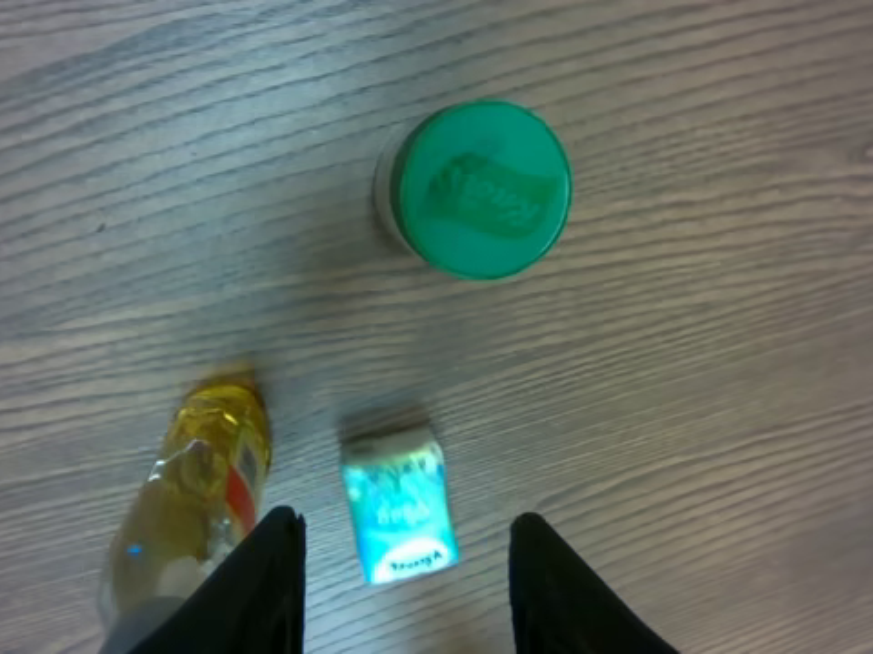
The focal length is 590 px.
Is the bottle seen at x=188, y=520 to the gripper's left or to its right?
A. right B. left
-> B
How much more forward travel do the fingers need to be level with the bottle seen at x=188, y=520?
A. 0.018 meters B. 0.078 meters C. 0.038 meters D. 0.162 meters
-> B
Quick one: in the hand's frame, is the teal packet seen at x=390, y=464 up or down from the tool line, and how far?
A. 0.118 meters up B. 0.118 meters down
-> B
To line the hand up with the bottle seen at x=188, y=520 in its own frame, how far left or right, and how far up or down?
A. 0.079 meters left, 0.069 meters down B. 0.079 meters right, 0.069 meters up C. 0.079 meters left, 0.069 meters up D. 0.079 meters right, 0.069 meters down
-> A
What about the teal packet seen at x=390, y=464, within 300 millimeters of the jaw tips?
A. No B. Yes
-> B
